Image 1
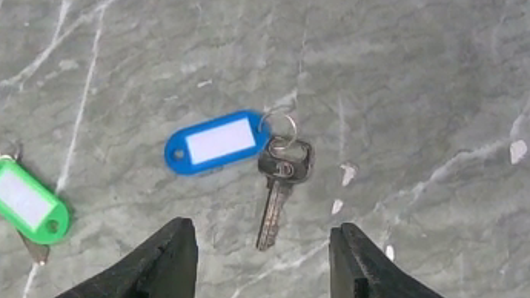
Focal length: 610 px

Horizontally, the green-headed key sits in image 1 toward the left.
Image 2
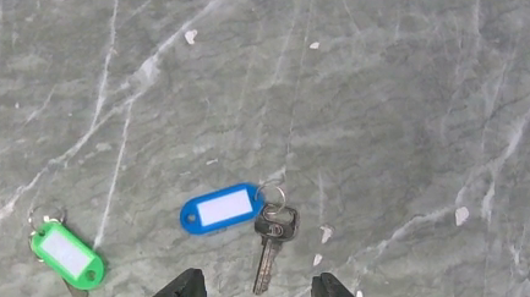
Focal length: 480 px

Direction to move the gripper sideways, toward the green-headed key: left.
